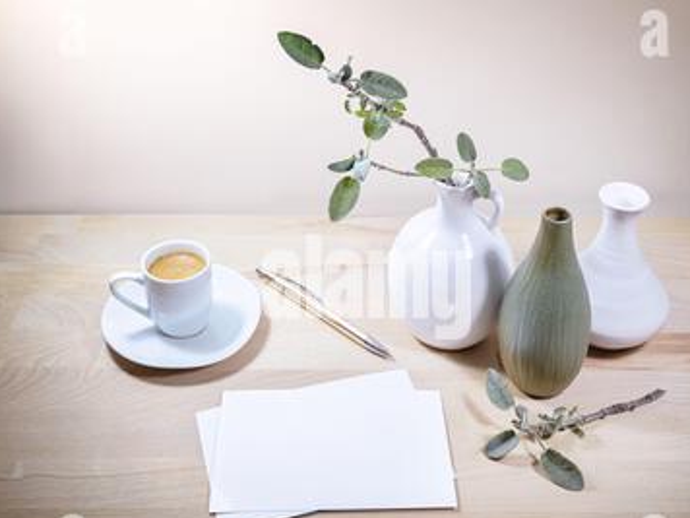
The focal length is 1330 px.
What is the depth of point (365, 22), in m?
1.116
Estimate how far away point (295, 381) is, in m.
1.049
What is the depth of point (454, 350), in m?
1.073
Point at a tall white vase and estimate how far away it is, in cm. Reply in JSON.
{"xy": [450, 270], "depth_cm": 101.7}
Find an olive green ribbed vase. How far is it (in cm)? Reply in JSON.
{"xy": [545, 313], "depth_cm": 97.3}
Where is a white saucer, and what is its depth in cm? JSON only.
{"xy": [194, 348], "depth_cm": 106.7}
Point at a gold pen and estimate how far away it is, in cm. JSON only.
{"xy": [322, 311], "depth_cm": 110.7}
